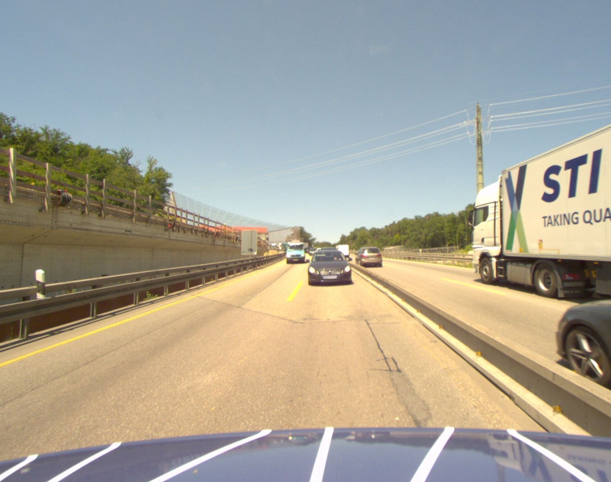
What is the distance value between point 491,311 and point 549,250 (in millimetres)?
2413

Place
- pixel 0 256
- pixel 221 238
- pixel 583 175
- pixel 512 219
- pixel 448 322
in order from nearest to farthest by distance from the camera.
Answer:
pixel 448 322 → pixel 583 175 → pixel 512 219 → pixel 0 256 → pixel 221 238

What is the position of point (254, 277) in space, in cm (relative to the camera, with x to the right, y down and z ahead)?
(-294, 221, 2117)

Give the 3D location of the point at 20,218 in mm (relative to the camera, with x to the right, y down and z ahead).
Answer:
(-8952, -699, 11959)

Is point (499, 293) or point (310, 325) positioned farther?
point (499, 293)

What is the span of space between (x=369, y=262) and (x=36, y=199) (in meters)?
18.3

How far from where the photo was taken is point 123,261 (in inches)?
781

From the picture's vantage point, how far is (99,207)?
15924 millimetres

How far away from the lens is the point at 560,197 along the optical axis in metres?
8.57

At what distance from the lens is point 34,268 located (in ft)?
45.3

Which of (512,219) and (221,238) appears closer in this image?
(512,219)

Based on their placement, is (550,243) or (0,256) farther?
(0,256)

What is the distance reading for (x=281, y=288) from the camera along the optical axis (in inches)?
598

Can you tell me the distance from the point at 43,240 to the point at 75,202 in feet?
6.06

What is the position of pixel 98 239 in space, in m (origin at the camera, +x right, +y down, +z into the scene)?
(-9.08, -0.02, 16.41)

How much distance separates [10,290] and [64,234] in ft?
8.22

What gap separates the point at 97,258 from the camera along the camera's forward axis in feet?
57.6

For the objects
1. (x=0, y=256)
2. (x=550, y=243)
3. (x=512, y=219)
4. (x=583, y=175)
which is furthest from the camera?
(x=0, y=256)

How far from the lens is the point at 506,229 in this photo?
11376mm

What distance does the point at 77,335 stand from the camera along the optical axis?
776cm

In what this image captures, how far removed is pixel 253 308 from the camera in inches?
404

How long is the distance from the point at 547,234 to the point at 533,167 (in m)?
2.02

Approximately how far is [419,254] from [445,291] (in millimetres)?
23765
